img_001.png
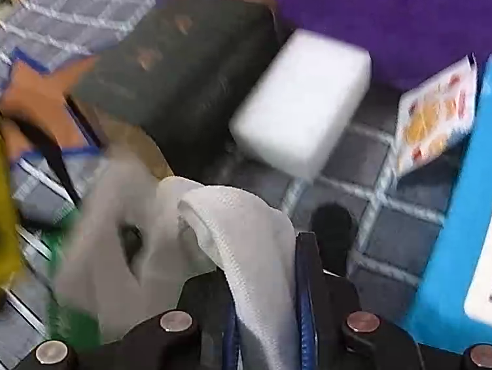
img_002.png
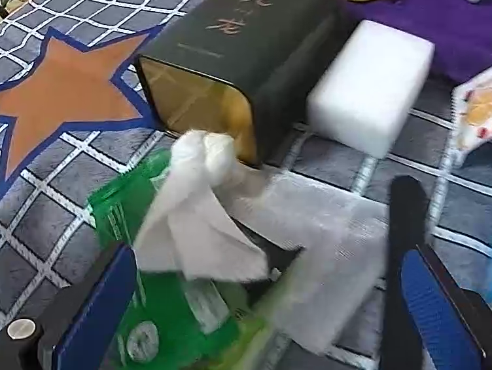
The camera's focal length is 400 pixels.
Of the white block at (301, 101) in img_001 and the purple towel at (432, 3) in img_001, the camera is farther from the purple towel.
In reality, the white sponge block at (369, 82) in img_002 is five centimetres wide.
